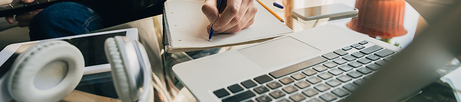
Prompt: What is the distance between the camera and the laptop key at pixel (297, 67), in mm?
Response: 322mm

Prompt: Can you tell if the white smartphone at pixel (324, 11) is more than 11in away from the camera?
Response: yes

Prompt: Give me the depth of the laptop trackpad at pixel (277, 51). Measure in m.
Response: 0.367m

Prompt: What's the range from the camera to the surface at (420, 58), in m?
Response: 0.173m

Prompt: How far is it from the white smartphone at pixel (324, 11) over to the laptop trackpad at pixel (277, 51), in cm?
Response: 22.8cm

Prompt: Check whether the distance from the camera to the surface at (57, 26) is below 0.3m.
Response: no

